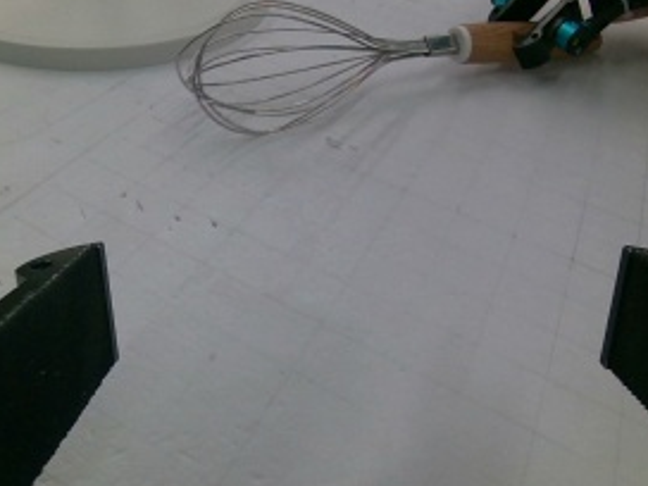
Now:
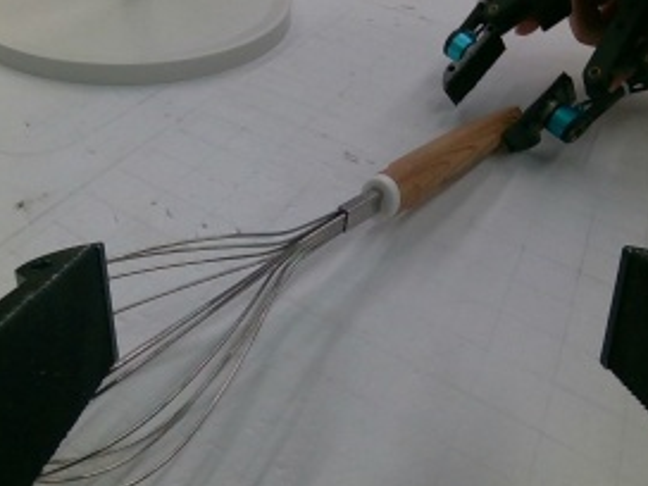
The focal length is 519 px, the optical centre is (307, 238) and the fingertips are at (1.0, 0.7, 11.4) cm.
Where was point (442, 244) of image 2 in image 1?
[430, 233]
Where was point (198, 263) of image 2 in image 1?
[170, 258]
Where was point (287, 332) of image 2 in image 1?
[264, 330]
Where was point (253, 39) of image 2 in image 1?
[231, 20]
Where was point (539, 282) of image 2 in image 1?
[532, 271]
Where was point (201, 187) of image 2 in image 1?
[174, 177]
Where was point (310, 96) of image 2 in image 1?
[291, 80]
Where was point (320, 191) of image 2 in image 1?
[301, 180]
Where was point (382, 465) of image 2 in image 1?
[367, 472]
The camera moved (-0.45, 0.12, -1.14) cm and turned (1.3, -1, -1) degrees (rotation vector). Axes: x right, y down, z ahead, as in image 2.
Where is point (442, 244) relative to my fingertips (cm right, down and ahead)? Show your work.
In image 1: (430, 233)
Lens distortion: small
Corrected for the turn = (430, 233) rotated by (-1.3, 1, 1) degrees = (440, 247)
Parallax in y = 247 − 244 = 3 px, too small to triangulate
Depth ≈ 22.1 cm
Right of the camera = (x − centre x) × depth ÷ focal length = (442 − 307) × 22.1 ÷ 519 = 5.7 cm
Down from the camera = (y − centre y) × depth ÷ focal length = (244 − 238) × 22.1 ÷ 519 = 0.3 cm
From the fingertips = (right, down, depth) − fingertips = (5.7, 0.3, 22.1) − (1.0, 0.7, 11.4) = (4.7, -0.4, 10.7) cm
Between the fingers? no
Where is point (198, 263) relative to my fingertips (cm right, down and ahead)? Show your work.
In image 1: (170, 258)
Lens distortion: small
Corrected for the turn = (170, 258) rotated by (-1.3, 1, 1) degrees = (179, 267)
Parallax in x = 179 − 198 = -19 px
Pixels from centre = 179 − 307 = -128 px
Depth = (focal length × move right − pixels from centre × move ahead) ÷ parallax = (519 × (-0.45) − (-128) × (-1.14)) ÷ (-19) = (-233.55 − 145.92) ÷ (-19) = -379.47 ÷ (-19) = 20.0 cm
Right of the camera = (x − centre x) × depth ÷ focal length = (198 − 307) × 20.0 ÷ 519 = -4.2 cm
Down from the camera = (y − centre y) × depth ÷ focal length = (263 − 238) × 20.0 ÷ 519 = 1.0 cm
From the fingertips = (right, down, depth) − fingertips = (-4.2, 1.0, 20.0) − (1.0, 0.7, 11.4) = (-5.2, 0.3, 8.6) cm
Between the fingers? no
